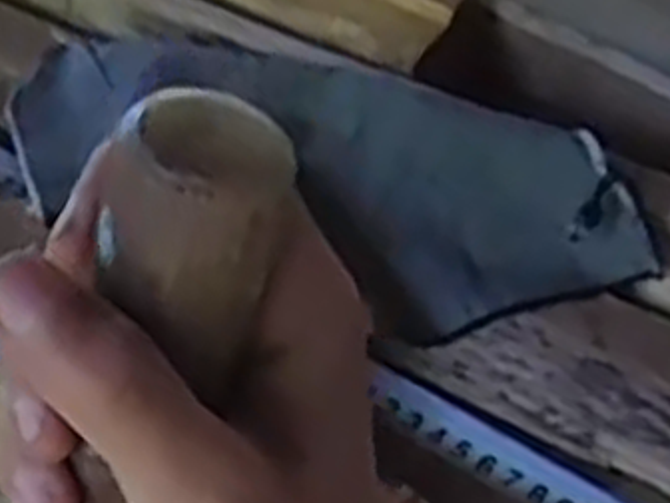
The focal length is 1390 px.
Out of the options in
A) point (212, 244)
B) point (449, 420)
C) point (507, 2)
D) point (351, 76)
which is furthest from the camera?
point (507, 2)

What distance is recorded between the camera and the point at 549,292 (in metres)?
0.487

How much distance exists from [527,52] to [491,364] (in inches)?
6.27

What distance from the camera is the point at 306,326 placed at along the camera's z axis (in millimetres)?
243

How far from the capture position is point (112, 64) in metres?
0.572

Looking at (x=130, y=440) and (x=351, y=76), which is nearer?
(x=130, y=440)

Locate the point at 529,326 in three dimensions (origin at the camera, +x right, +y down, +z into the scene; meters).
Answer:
(0.065, 0.026, 0.476)

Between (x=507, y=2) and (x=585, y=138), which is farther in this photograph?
(x=507, y=2)

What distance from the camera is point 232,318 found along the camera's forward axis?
0.227 m

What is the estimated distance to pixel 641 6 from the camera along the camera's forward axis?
0.529 m

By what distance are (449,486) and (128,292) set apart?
25.0cm

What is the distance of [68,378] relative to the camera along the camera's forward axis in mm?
213

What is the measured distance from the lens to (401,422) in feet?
1.579

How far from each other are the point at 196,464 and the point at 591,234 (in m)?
0.288

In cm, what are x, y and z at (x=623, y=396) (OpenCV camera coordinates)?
(9.3, 4.7, 46.0)

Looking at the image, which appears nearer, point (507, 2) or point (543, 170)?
point (543, 170)

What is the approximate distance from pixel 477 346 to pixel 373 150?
0.281 feet

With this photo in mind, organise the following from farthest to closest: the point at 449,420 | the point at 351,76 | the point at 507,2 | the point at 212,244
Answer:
the point at 507,2 → the point at 351,76 → the point at 449,420 → the point at 212,244

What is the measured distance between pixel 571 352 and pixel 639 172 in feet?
0.222

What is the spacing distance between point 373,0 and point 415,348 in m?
0.161

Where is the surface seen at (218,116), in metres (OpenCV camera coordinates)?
(-0.018, -0.021, 0.218)

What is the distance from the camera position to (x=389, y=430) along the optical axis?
467 millimetres

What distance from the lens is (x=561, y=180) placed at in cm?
48.5
